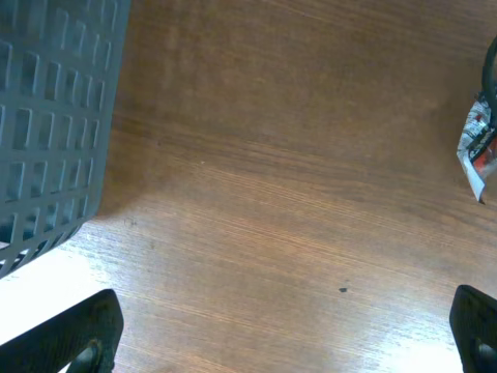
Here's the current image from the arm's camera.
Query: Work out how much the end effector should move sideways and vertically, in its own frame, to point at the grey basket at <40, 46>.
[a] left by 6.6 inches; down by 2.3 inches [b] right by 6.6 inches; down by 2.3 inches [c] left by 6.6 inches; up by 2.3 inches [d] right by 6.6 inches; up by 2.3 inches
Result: c
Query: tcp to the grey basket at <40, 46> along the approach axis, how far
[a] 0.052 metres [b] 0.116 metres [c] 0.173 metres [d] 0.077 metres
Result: c
